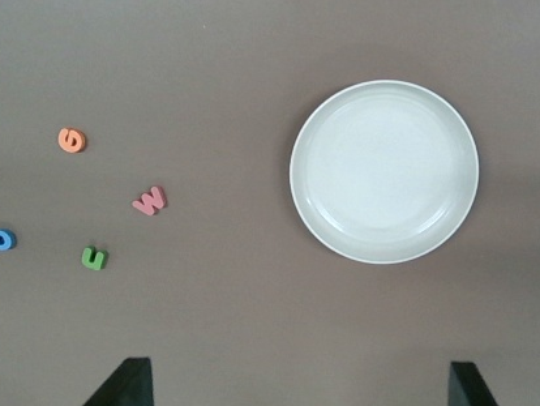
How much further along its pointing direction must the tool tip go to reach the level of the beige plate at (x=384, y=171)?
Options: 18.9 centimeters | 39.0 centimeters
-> 39.0 centimeters
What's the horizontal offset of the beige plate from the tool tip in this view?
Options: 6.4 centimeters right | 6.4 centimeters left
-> 6.4 centimeters right
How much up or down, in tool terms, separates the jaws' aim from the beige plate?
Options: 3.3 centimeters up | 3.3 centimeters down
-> 3.3 centimeters up
